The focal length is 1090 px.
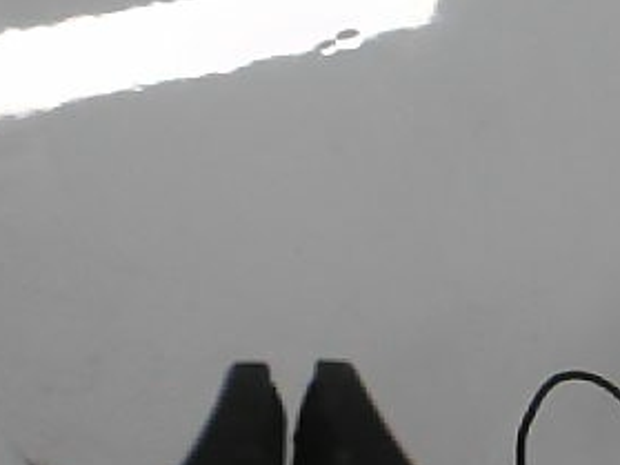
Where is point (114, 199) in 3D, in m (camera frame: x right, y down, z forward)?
(-0.057, -0.010, 0.321)

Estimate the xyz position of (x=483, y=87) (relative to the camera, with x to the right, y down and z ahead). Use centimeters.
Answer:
(5.9, -4.9, 36.9)

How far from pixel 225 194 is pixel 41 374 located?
75 mm

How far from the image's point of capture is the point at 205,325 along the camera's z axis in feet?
1.041

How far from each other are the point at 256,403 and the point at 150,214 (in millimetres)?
224

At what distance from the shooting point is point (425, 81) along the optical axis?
0.364 m

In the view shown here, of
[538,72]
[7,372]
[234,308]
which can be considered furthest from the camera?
[538,72]

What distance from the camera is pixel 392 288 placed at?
1.107 ft

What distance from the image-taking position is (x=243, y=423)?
9.9 cm

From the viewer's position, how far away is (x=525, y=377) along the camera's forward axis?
341mm

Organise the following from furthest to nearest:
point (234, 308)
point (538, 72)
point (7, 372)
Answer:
point (538, 72)
point (234, 308)
point (7, 372)

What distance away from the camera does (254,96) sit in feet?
1.127

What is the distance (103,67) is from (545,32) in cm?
15.7

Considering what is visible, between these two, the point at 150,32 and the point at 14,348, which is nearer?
the point at 14,348

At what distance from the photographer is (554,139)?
37.1 centimetres

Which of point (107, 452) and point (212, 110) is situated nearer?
point (107, 452)

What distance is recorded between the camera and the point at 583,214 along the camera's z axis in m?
0.365

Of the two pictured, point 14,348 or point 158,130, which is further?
point 158,130

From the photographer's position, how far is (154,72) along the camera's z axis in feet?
1.102

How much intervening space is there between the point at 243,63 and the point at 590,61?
127 millimetres

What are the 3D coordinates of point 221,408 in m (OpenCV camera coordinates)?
(-0.008, 0.016, 0.100)

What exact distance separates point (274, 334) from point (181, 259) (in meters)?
0.035
